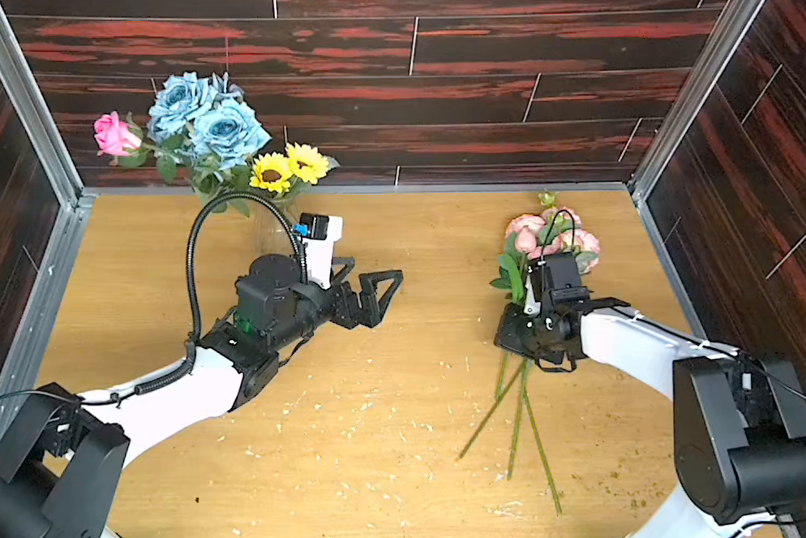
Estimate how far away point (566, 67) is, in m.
1.032
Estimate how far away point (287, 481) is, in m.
0.865
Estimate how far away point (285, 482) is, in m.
0.867
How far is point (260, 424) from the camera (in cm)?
91.5
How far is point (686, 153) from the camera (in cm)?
110.7
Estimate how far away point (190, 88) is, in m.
0.788
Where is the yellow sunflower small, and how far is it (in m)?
(308, 162), 0.962 m
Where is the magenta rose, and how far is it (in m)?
(114, 136), 0.744 m
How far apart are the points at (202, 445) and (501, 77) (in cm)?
78.7
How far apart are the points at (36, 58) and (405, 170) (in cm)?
71.0
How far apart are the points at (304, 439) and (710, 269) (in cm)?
76.2
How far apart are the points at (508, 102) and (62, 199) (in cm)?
91.0
